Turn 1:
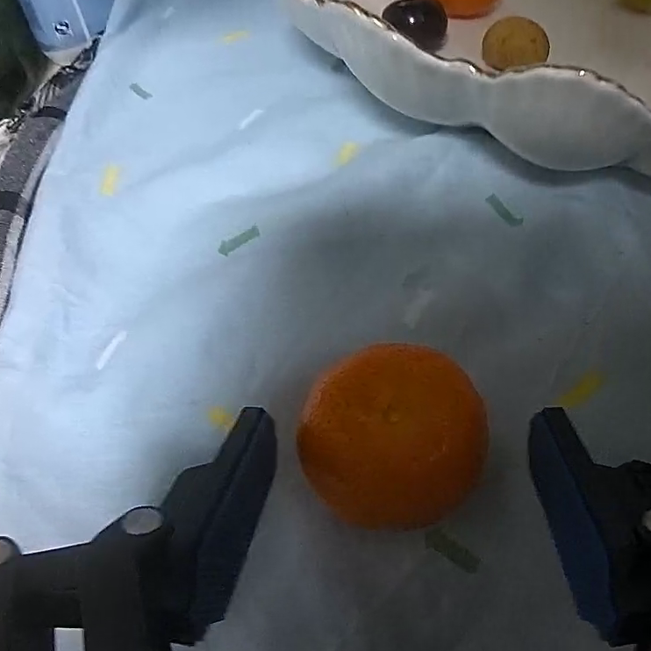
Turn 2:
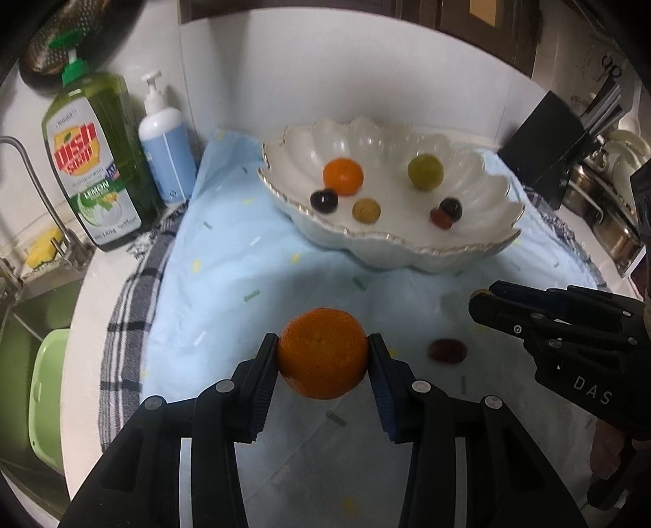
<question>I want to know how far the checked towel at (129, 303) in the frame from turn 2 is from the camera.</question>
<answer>18.2 cm.</answer>
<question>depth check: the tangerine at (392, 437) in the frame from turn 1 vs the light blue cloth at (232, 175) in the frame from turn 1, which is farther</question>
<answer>The light blue cloth.</answer>
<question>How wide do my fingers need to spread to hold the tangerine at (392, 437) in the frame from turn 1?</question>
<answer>4.3 cm.</answer>
